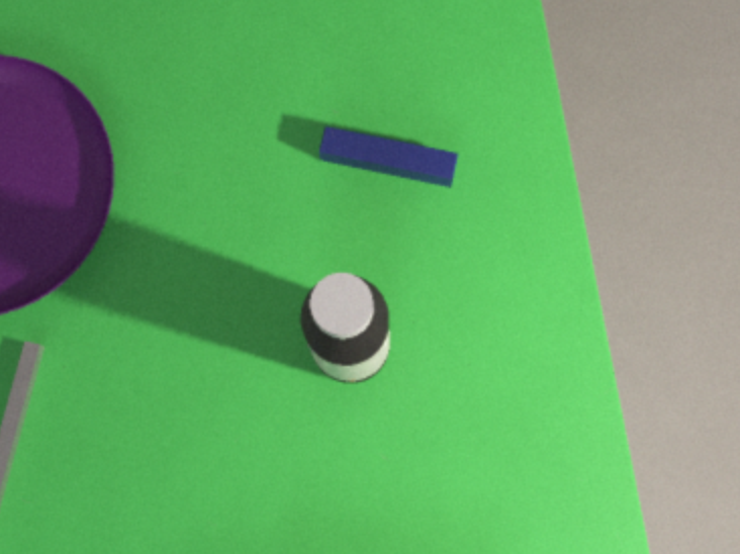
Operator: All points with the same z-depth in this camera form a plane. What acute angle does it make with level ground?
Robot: 11°.
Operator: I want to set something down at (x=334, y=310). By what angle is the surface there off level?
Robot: 0°.
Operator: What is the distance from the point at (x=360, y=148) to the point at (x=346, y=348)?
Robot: 16.2 cm.
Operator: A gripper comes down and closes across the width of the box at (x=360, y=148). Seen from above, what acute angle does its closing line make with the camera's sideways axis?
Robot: 73°.
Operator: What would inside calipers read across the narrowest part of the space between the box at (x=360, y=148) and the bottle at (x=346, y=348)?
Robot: 8.3 cm.
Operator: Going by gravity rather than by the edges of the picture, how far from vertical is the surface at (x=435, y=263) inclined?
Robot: 90°.
